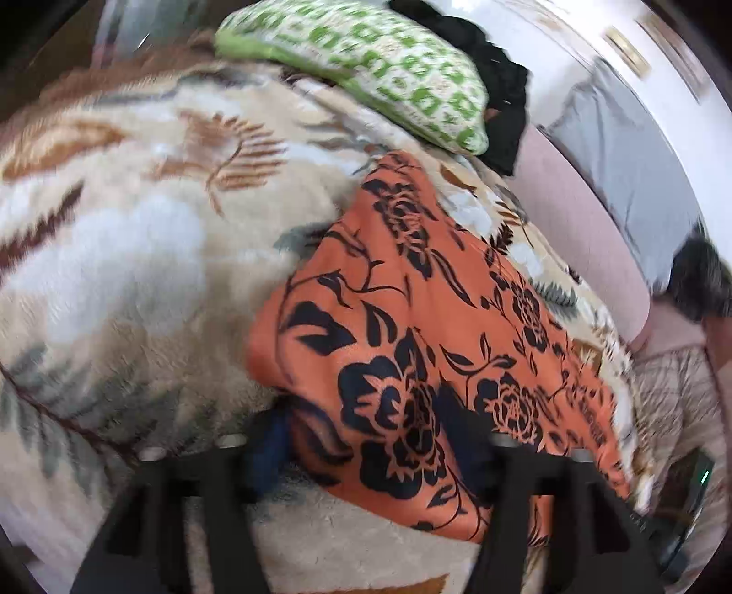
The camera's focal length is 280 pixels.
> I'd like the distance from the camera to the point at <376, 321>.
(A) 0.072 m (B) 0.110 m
B
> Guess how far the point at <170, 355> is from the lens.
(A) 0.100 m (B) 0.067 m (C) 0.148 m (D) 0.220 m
A
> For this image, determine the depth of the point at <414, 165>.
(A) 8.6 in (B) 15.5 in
A
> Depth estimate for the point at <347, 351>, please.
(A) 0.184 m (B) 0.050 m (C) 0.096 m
C
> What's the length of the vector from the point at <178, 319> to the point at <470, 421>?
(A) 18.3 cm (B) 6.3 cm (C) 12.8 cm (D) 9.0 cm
C
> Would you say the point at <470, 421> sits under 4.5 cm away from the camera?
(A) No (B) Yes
A
